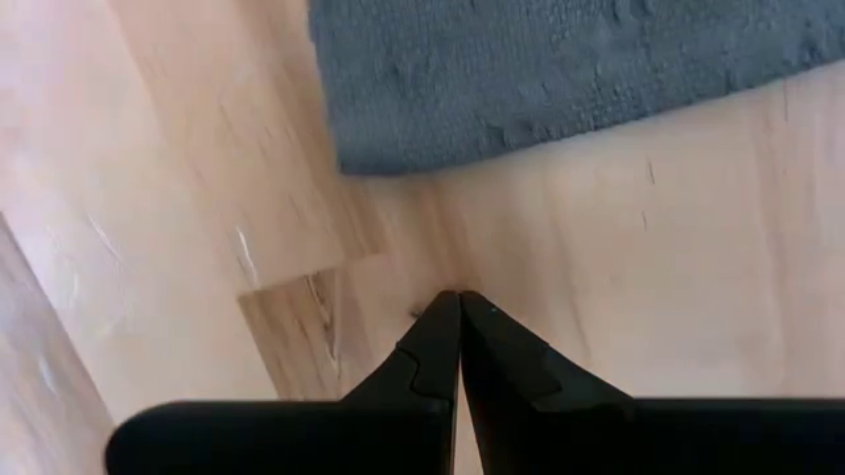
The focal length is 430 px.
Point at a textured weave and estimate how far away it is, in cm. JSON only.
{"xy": [465, 79], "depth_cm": 9.8}
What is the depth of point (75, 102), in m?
0.100
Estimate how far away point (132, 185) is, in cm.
10.4
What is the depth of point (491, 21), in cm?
9.5
